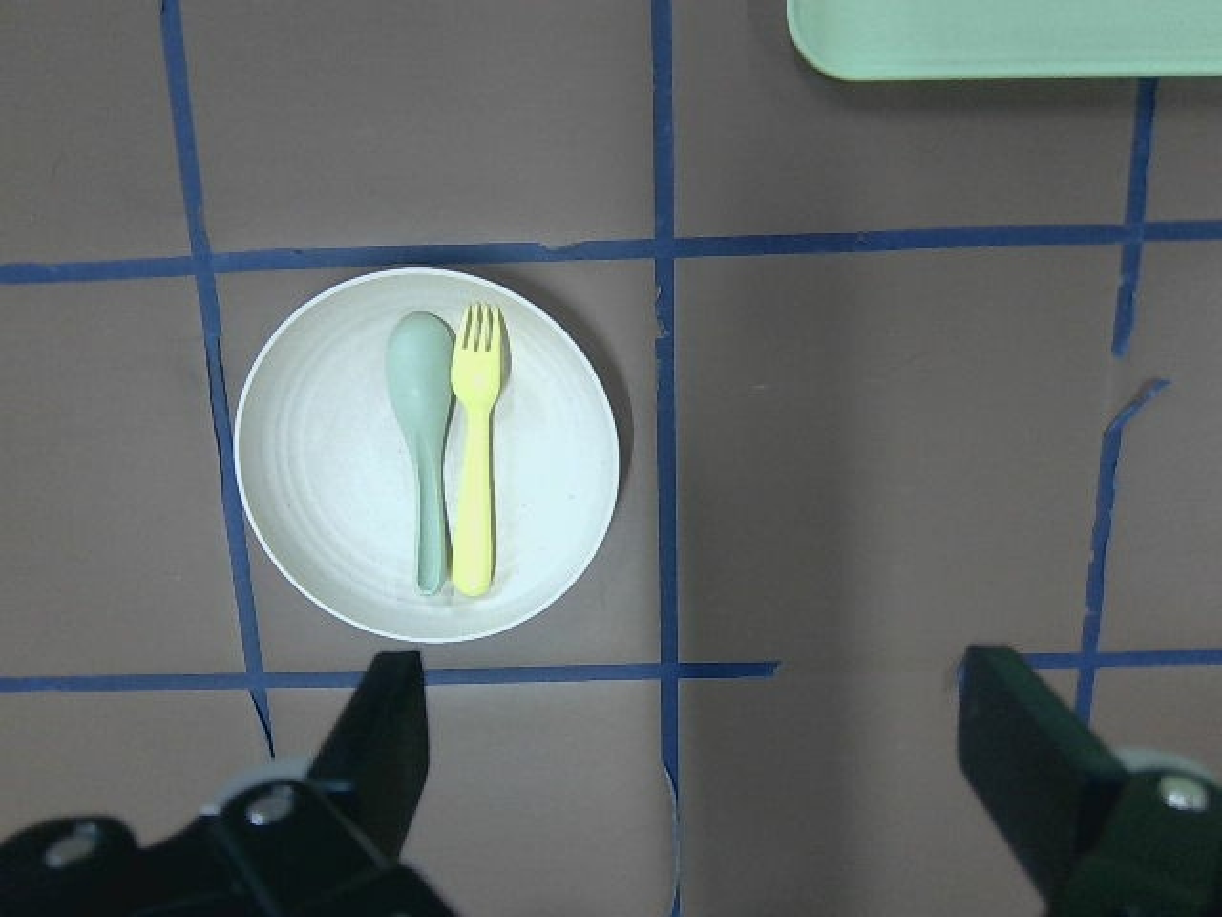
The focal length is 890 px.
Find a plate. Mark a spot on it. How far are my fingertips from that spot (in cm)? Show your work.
Where the fingertips would meet: at (691, 672), depth ≈ 15.9 cm
Plate: at (319, 453), depth ≈ 48.2 cm
Ahead = object depth - fingertip depth = 48.2 - 15.9 = 32.3 cm
Right of the fingertips ≈ -17.7 cm
Down from the fingertips ≈ -4.0 cm
Straight-line distance = sqrt(ahead^2 + right^2 + down^2) = sqrt(32.3^2 + (-17.7)^2 + (-4.0)^2) = 37.0 cm
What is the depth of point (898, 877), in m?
0.54
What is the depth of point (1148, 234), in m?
0.46
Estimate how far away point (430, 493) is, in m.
0.48
